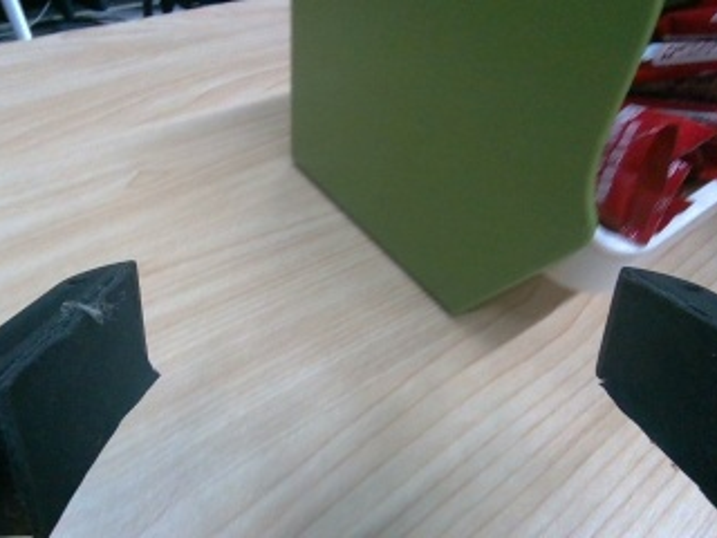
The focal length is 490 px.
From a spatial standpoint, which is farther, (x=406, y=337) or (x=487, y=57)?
(x=406, y=337)

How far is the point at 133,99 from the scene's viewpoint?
0.280m

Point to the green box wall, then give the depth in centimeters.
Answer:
(458, 135), 15.0 centimeters

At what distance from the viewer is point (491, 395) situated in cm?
17.0

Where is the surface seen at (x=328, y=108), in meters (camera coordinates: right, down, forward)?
(-0.013, -0.066, 0.201)

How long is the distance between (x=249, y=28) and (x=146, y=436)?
320mm

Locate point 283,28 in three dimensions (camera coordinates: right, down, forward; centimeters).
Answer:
(-5.8, -18.6, 37.1)

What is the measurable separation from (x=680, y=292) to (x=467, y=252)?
0.101 m

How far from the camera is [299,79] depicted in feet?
0.690

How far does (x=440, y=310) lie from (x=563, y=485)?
72 mm

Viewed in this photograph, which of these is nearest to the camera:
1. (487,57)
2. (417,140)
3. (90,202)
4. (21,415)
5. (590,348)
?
(21,415)

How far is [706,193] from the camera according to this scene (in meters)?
0.152

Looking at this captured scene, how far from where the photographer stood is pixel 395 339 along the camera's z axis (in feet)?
0.597

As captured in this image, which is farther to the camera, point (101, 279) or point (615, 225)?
point (615, 225)

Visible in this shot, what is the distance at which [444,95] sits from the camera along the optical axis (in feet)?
0.487

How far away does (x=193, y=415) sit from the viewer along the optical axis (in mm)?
155

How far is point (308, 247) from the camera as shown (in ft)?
0.689

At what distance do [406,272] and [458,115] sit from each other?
75 mm
